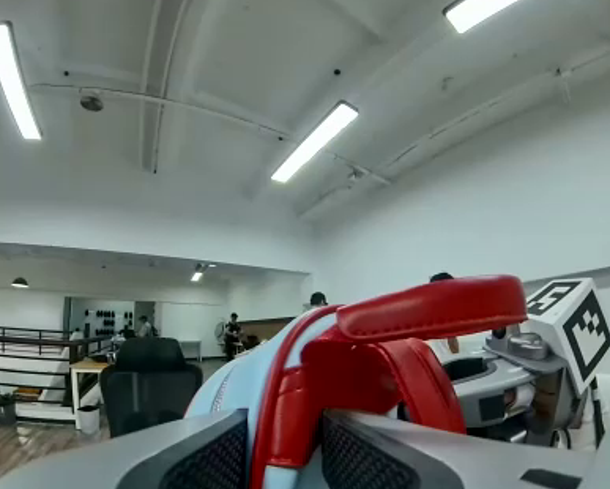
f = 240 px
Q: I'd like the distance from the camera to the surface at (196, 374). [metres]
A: 1.05 meters.
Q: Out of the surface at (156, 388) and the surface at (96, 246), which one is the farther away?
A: The surface at (96, 246).
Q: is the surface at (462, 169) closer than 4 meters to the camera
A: Yes.
